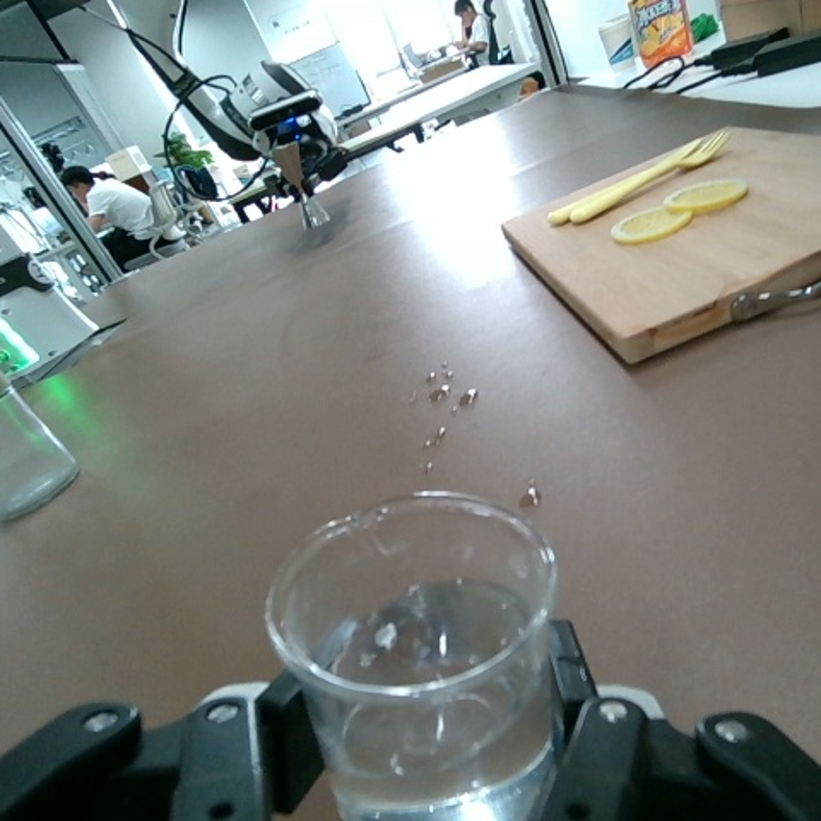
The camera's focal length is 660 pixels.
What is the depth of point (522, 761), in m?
0.13
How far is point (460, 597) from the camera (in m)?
0.16
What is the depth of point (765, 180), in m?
0.47
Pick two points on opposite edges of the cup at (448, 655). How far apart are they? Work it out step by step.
Real span ≈ 5.1 cm
Edge pixels: (281, 655), (548, 655)
Apparent span = 548 - 281 = 267 px
